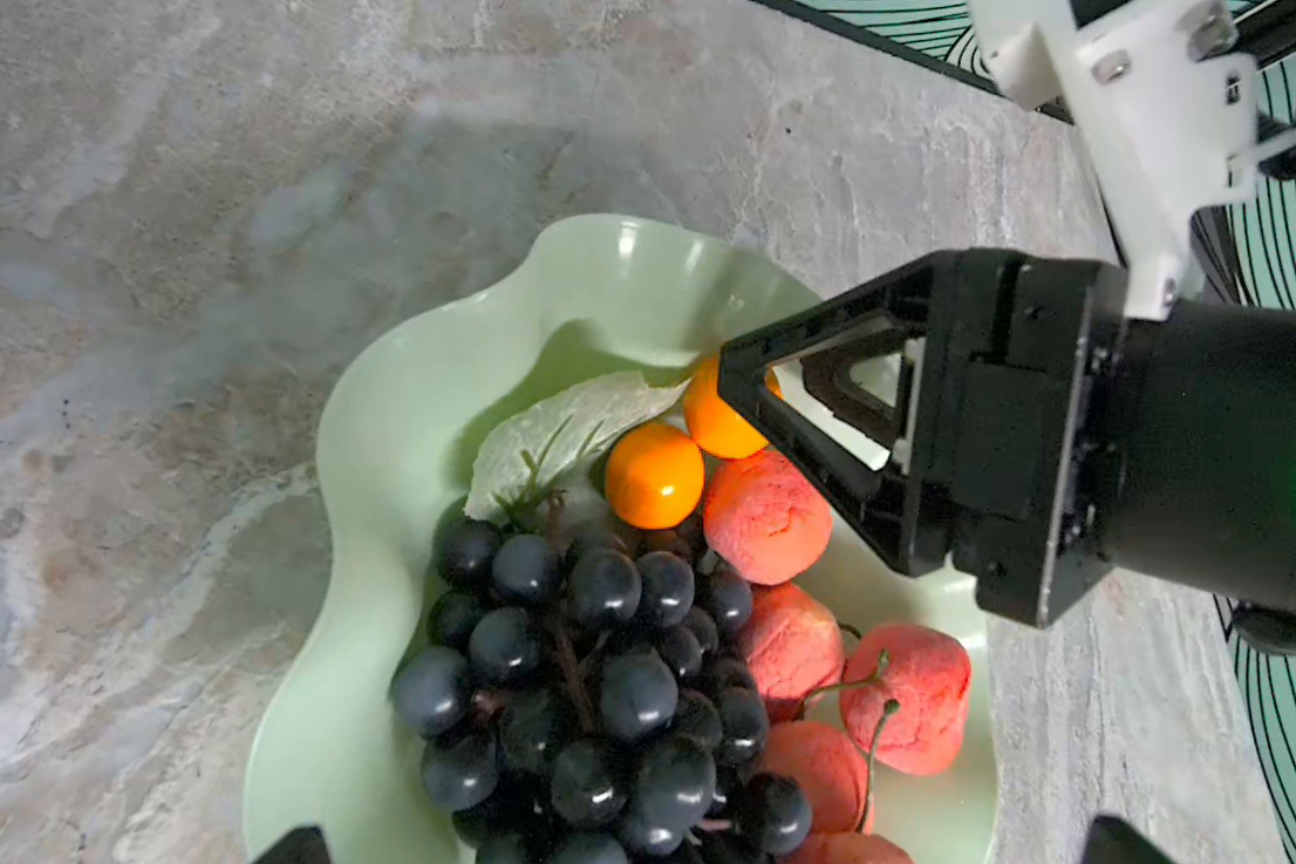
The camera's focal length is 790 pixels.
Is the orange at x=652, y=481 narrow enough for gripper fingers that max out at 0.02 metres? Reply YES or NO.
NO.
What is the camera-frame offset (left/right, up/down, forward/back) of the orange at x=652, y=481 relative to the glossy mint-green wavy bowl at x=621, y=294? (in m)
right 0.008, down 0.051, forward 0.016
